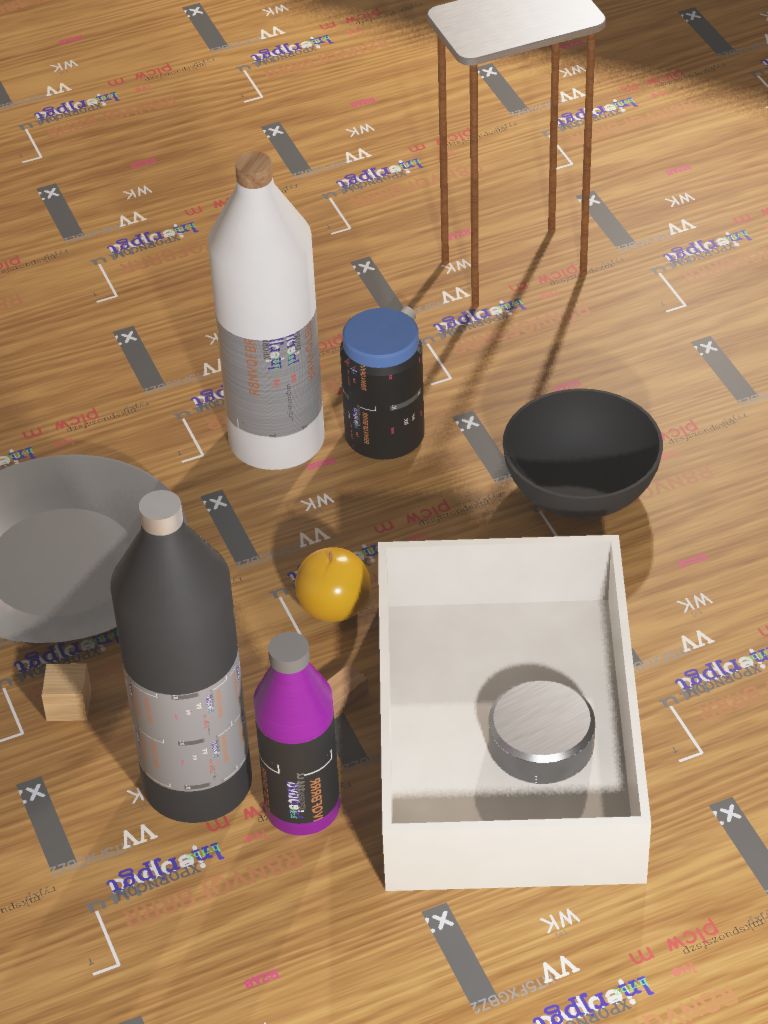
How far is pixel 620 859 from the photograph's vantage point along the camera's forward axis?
1848mm

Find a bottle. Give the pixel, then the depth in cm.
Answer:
[181, 666], 179.3 cm

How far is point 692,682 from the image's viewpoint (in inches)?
79.16

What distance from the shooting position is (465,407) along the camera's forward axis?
88.73 inches

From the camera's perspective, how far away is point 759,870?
1.88 m

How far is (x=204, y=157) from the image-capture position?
2.54 meters

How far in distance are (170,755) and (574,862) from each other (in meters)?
0.32

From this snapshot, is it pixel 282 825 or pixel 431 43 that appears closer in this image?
pixel 282 825

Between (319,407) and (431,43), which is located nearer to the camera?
(319,407)

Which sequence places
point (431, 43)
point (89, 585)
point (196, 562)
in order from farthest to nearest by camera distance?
point (431, 43), point (89, 585), point (196, 562)

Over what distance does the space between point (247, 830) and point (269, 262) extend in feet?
1.55

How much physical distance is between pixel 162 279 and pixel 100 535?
1.166ft

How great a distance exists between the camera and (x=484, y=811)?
1.92 metres

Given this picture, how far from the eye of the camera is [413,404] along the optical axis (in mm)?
2168

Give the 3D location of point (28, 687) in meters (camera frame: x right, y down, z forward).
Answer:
(-0.296, 0.146, 2.029)

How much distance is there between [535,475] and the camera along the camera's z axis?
217.5 centimetres

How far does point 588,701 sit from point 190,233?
2.371ft

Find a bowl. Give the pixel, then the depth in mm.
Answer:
[582,452], 2196 mm

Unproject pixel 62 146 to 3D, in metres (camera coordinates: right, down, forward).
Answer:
(-0.337, -0.383, 2.556)
